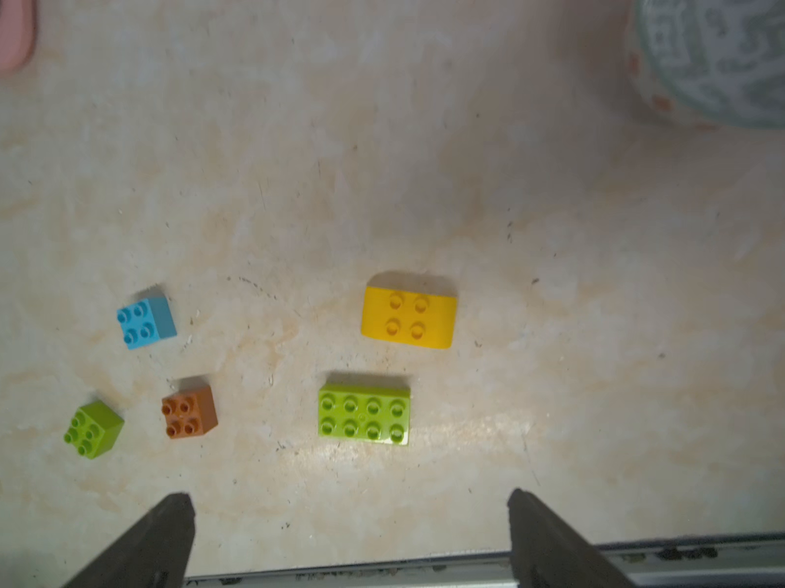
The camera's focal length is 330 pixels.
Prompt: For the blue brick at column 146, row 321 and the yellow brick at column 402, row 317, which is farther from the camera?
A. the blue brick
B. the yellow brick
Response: A

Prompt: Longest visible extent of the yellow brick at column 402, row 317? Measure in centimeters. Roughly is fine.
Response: 6 centimeters

